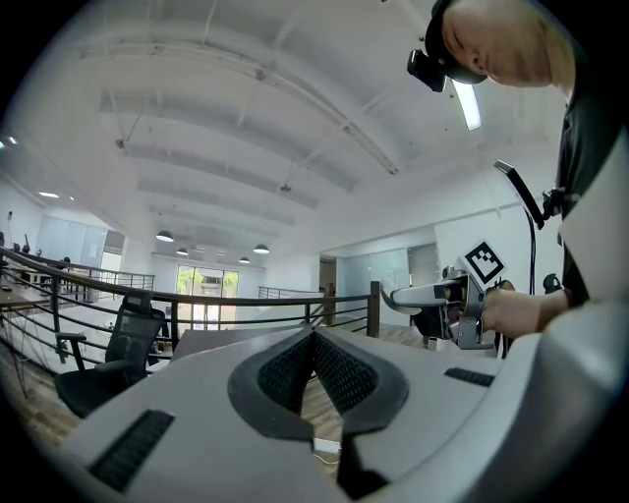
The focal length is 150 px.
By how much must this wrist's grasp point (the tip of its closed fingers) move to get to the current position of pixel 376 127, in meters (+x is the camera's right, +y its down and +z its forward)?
(1.000, -2.133, 1.787)

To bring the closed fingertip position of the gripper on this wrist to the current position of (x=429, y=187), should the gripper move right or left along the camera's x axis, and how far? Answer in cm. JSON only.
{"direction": "right", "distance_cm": 216.1}

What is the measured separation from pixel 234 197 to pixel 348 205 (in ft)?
12.10

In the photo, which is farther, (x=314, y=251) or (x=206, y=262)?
(x=206, y=262)

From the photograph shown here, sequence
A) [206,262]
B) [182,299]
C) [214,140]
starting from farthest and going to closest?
1. [206,262]
2. [214,140]
3. [182,299]

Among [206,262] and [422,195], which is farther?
[206,262]

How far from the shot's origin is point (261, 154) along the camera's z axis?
285.4 centimetres

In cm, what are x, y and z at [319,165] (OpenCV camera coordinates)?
(10.2, -200.5, 307.9)

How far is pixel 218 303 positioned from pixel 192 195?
473.7cm

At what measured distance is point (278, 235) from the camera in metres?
6.82

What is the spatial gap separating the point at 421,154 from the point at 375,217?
5.475ft

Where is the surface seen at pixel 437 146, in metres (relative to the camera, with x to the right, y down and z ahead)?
(2.371, -2.076, 2.013)

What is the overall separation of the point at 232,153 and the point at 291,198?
6.644ft

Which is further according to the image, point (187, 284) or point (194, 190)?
point (187, 284)

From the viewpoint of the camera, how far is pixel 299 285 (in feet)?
18.48

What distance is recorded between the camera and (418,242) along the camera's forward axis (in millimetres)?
3957

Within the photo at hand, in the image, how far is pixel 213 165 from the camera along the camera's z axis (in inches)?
118.61

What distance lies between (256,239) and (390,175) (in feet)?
21.45

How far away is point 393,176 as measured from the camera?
112.80 inches

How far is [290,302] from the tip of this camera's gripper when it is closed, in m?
1.73

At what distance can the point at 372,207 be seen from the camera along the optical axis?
326.3cm

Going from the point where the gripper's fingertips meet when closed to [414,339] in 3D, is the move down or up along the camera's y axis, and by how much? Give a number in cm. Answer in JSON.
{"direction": "down", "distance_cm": 206.3}

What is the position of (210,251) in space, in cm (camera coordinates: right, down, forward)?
(-521.7, -8.6, 653.4)

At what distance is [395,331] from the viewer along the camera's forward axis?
12.129 ft

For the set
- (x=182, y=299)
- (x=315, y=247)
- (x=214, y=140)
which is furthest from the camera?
(x=315, y=247)

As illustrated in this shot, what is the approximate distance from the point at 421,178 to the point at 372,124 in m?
1.42

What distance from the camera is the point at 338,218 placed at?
4102 millimetres
